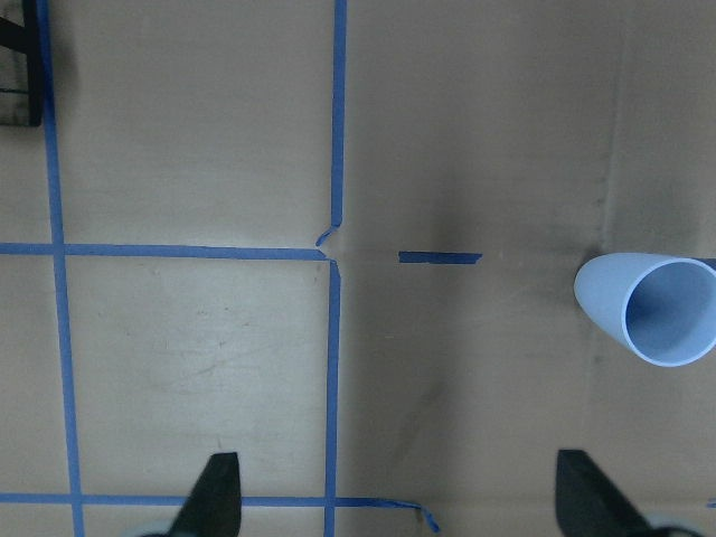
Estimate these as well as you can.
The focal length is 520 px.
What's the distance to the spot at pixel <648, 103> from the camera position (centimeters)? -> 44.1
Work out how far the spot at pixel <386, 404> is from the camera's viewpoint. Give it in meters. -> 0.481
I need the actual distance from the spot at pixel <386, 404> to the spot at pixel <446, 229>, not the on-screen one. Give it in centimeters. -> 17.1
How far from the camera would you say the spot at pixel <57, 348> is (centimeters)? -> 46.2
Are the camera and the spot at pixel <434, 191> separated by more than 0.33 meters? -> Yes
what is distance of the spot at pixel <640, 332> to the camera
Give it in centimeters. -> 43.0
